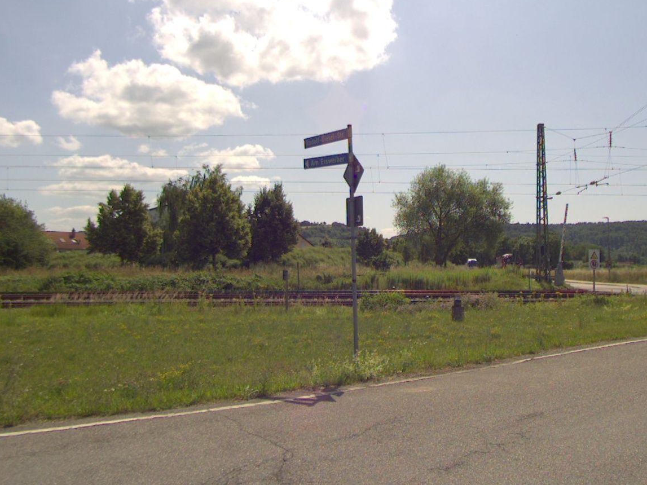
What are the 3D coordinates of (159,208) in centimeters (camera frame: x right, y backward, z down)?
(-1708, -5895, -339)

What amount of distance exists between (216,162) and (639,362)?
55.0m

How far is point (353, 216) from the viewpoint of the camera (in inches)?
317

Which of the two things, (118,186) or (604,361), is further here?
(118,186)

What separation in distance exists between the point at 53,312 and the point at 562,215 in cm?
3185

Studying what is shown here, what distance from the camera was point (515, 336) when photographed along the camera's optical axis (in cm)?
1012

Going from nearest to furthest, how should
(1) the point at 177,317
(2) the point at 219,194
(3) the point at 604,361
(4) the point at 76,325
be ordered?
(3) the point at 604,361 → (4) the point at 76,325 → (1) the point at 177,317 → (2) the point at 219,194

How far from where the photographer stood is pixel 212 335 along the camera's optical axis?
12.4 m

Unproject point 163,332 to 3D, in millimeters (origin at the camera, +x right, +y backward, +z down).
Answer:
(-3673, -12901, 1984)

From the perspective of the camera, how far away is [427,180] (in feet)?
199

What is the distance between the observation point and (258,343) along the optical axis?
36.9ft

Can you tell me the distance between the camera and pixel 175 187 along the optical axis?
58185 mm

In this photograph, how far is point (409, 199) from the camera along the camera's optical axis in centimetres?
6087

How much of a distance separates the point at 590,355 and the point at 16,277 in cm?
3727

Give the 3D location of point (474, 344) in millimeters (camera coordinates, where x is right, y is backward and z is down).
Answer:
(2534, -9230, 1647)

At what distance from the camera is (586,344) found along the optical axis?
31.8ft

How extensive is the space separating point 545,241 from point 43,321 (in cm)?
3299

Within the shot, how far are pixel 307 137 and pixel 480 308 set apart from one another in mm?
12844

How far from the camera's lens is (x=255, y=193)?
188ft

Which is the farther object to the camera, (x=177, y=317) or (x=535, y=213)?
(x=535, y=213)

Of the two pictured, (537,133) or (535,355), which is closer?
(535,355)

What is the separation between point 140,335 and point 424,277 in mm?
28536

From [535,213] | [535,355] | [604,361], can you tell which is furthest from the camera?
[535,213]
